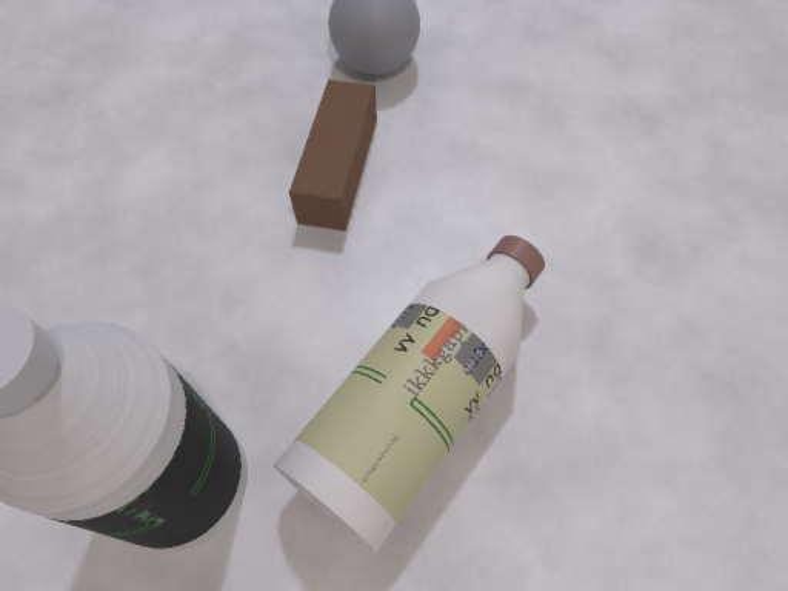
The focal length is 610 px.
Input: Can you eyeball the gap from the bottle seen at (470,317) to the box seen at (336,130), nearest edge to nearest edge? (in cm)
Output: 7.8
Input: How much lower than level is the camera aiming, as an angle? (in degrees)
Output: 62
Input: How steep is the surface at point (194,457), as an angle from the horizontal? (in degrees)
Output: 90
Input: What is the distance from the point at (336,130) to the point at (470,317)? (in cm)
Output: 16.9
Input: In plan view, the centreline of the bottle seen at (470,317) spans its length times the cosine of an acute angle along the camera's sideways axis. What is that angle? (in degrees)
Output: 53
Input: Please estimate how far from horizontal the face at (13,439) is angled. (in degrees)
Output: 58
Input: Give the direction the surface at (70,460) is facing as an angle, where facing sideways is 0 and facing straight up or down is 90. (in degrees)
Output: 32
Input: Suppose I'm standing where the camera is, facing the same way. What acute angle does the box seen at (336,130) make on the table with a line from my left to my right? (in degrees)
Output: 79
